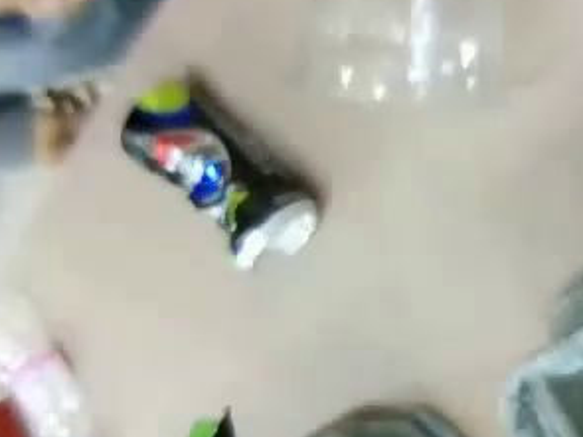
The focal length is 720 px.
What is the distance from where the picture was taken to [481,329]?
345mm

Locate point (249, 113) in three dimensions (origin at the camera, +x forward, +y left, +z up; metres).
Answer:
(0.394, 0.023, 0.057)

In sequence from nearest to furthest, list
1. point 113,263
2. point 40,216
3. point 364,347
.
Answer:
point 364,347 < point 113,263 < point 40,216

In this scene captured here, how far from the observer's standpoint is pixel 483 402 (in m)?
0.36

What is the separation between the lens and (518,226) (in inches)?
12.30

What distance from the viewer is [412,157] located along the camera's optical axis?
0.34m

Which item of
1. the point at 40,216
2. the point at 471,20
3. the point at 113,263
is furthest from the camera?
the point at 40,216

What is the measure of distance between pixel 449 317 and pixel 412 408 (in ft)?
0.23

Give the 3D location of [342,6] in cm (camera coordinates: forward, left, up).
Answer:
(33.1, -2.3, 9.9)

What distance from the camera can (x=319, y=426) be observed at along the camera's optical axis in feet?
1.49

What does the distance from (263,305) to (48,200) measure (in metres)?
0.23

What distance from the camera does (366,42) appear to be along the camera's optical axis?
13.01 inches

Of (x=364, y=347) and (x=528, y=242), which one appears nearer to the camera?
(x=528, y=242)

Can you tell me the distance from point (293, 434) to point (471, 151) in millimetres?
247

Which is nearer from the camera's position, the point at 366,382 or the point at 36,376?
the point at 366,382

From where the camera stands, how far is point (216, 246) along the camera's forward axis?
451 mm

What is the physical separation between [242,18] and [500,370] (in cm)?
22.5

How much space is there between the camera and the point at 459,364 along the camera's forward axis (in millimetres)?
362

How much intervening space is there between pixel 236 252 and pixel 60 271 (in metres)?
0.30

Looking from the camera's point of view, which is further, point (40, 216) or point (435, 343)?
point (40, 216)

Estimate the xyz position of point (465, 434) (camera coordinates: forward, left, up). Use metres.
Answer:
(0.375, -0.093, -0.117)

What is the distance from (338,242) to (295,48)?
10.4 centimetres

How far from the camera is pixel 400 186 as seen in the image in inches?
13.66
